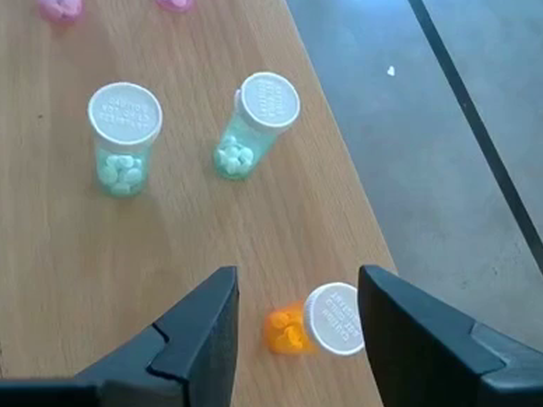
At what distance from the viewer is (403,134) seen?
161.9 centimetres

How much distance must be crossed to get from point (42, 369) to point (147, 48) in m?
0.168

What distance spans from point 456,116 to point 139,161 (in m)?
1.756

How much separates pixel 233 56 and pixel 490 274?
1.534 meters

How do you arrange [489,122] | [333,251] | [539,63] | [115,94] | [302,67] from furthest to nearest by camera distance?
[539,63] > [489,122] > [302,67] > [333,251] > [115,94]

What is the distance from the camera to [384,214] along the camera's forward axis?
58.37 inches

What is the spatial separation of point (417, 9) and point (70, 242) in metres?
1.972

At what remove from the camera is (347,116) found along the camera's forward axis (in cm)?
156.5

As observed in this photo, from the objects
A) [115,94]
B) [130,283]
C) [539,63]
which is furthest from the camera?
[539,63]

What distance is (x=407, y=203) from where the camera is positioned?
1.530m

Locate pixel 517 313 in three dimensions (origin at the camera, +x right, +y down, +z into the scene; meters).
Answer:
(0.829, 0.373, 1.534)

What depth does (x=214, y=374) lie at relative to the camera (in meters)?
0.073

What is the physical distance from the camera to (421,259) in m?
1.474

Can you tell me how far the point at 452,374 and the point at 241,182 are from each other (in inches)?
7.19

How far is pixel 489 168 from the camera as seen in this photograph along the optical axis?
1708mm

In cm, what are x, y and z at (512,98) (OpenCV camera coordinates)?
(99.5, -43.3, 187.8)

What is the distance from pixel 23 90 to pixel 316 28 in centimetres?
157.6

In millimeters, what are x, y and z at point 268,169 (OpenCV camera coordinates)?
(-2, -18, 248)

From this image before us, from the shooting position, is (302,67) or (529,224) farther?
(529,224)

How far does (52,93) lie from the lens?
8.70 inches

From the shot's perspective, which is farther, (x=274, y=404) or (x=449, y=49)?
(x=449, y=49)

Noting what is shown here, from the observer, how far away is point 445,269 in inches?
58.79

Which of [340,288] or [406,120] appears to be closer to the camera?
[340,288]
